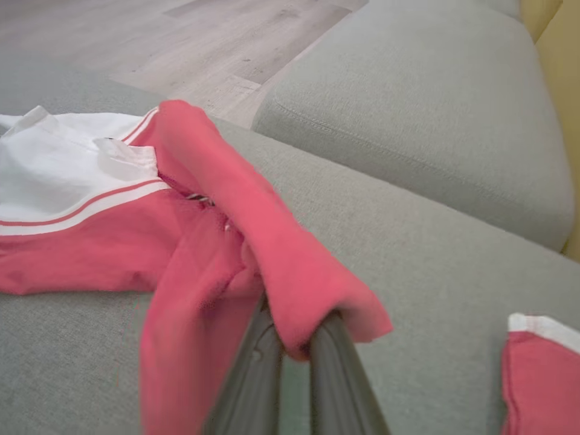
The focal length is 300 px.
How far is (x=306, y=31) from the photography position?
1.606 metres

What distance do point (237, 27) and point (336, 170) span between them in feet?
4.827

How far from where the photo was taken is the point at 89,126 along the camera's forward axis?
0.939 feet

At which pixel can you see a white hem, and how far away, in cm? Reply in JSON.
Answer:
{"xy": [576, 338], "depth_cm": 20.8}

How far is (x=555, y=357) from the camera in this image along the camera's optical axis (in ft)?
0.655

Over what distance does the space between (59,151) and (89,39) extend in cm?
135.7

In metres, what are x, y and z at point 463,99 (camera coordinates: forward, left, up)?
(0.543, -0.312, 0.212)

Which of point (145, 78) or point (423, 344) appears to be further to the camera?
point (145, 78)

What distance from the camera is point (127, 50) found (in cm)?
123.5

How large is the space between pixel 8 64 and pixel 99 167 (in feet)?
1.093

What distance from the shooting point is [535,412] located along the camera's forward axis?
17.5 cm

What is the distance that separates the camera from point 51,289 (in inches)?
8.25

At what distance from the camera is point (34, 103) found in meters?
0.356

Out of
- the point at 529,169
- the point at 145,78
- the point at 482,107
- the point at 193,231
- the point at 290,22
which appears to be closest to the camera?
the point at 193,231

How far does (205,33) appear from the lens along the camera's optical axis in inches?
55.94

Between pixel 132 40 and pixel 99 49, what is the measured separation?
14.5cm

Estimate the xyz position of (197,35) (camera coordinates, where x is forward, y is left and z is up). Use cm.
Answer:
(140.0, 41.9, 82.0)

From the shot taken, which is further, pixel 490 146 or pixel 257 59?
pixel 257 59
